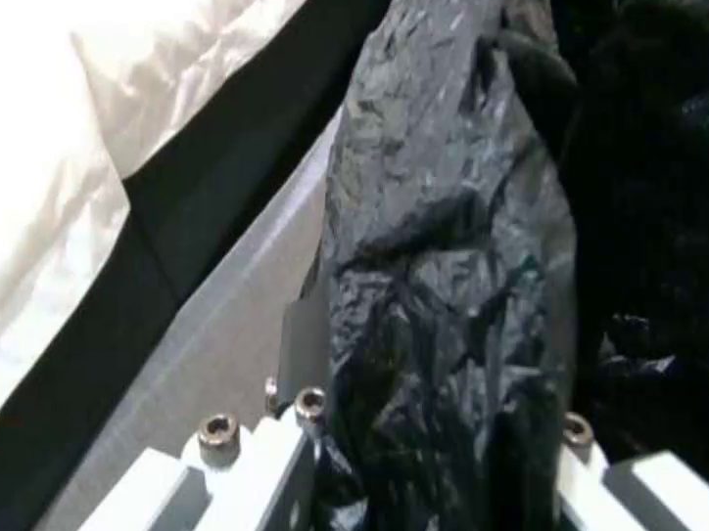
The picture puts the spot at (376, 451) at a depth of 0.089 m.
The picture puts the spot at (414, 431) at a depth of 0.086 m.
The spot at (104, 270) lies at a distance from the spot at (376, 451) of about 0.417 m.
The spot at (331, 420) has a depth from the camera of 0.093 m.
Of the spot at (104, 270) and the spot at (329, 87), the one farther from the camera is the spot at (329, 87).
Measured from the camera, the spot at (484, 284) is 0.085 m away.
The spot at (329, 87) and the spot at (331, 420) sit about 0.667 m from each other.
